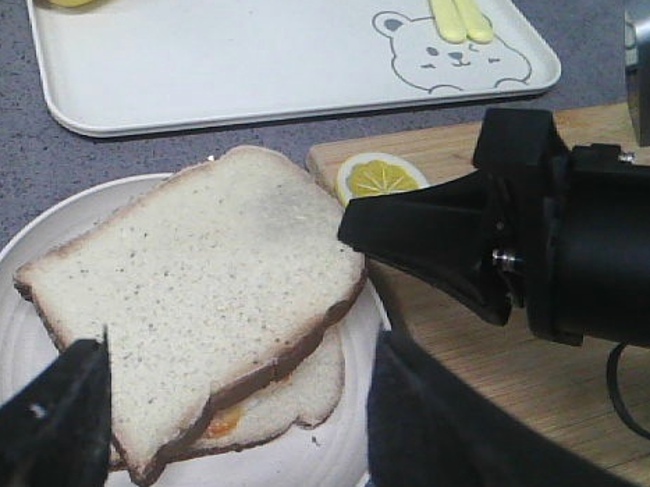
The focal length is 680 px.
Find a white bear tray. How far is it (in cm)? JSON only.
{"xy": [244, 20], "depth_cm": 50.7}
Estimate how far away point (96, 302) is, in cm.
28.9
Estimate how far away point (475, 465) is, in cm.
8.0
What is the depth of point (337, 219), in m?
0.306
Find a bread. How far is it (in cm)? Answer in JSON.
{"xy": [216, 278], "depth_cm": 29.5}
